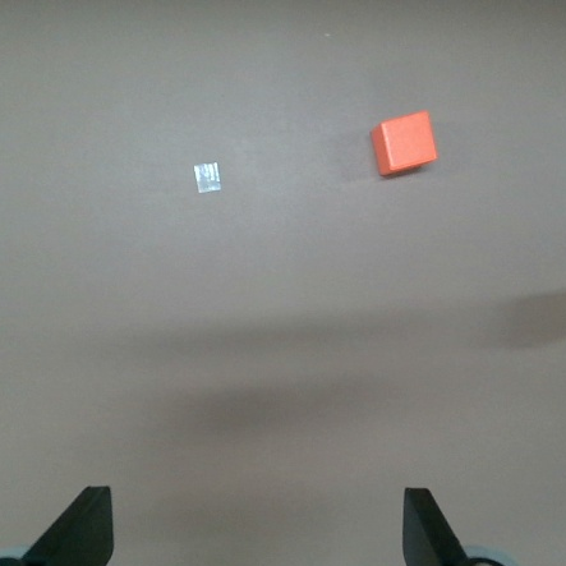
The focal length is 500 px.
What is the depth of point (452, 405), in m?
0.597
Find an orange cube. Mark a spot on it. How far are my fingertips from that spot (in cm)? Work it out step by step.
Where the fingertips would meet: at (259, 499), depth ≈ 16.4 cm
Orange cube: at (404, 139), depth ≈ 49.6 cm
Forward = object depth - fingertip depth = 49.6 - 16.4 = 33.2 cm
Right of the fingertips ≈ 12.5 cm
Down from the fingertips ≈ -23.5 cm
Straight-line distance = √(forward² + right² + down²) = √(33.2² + 12.5² + (-23.5)²) = 42.6 cm
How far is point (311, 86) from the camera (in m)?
0.531
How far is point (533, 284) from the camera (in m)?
0.578
